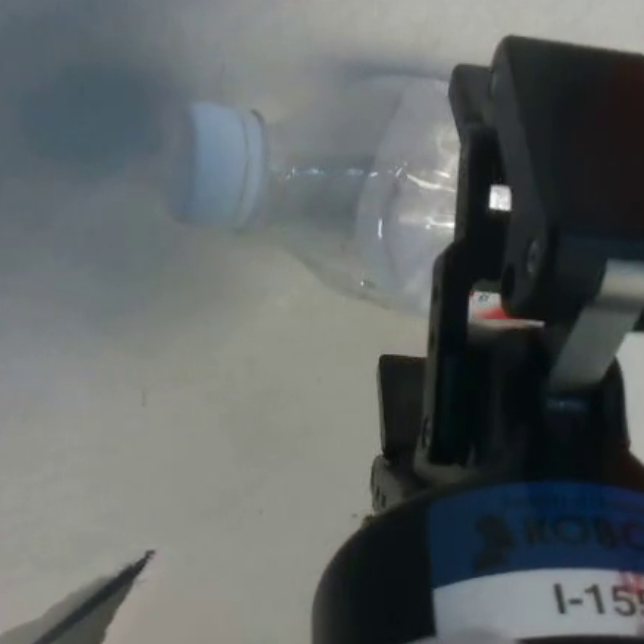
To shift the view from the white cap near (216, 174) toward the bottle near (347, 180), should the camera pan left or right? right
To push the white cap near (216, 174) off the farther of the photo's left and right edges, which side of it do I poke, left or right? left
